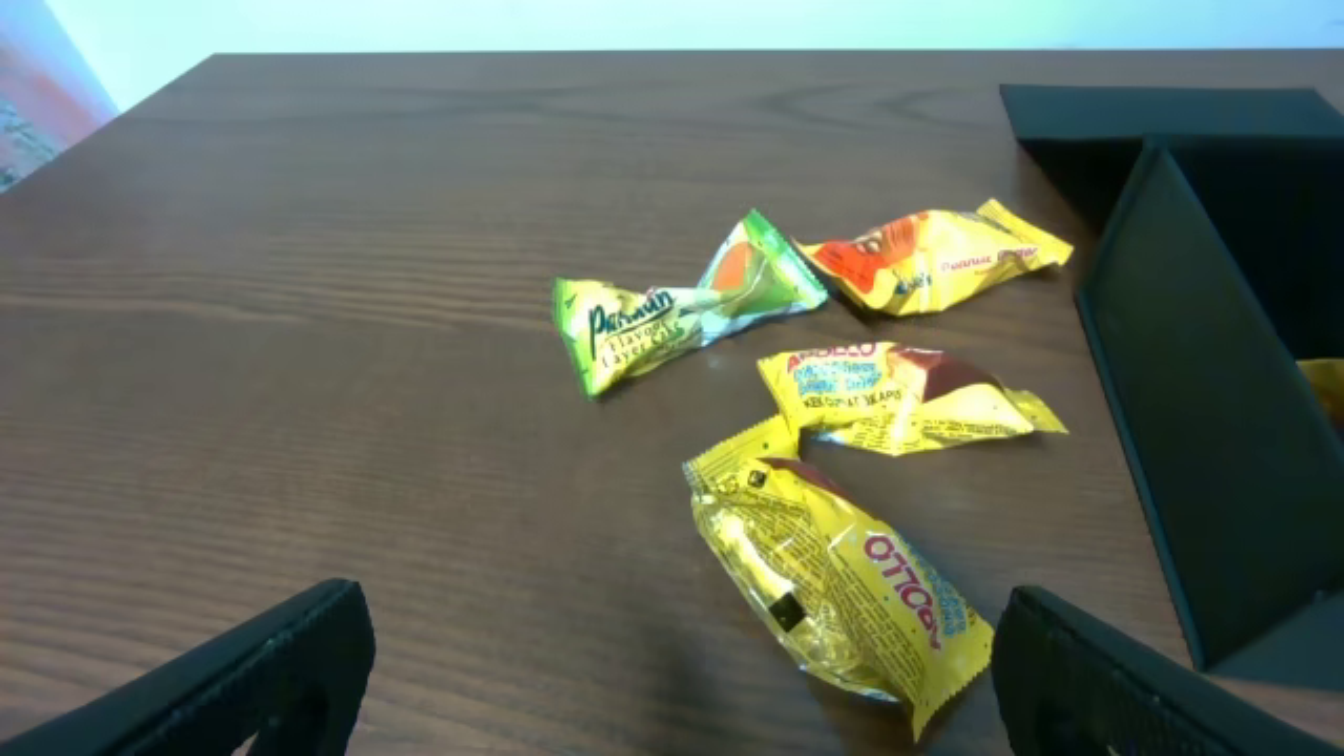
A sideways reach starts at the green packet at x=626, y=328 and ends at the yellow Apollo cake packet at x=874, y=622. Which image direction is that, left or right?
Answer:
right
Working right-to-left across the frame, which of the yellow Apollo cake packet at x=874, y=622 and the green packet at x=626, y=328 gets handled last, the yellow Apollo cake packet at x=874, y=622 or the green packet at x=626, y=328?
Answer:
the green packet
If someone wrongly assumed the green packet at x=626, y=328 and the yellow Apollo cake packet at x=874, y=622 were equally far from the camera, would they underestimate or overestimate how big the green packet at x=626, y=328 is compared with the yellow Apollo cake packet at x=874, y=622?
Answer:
underestimate
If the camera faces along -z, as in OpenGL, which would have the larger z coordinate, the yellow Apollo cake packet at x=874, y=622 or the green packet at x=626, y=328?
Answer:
the yellow Apollo cake packet
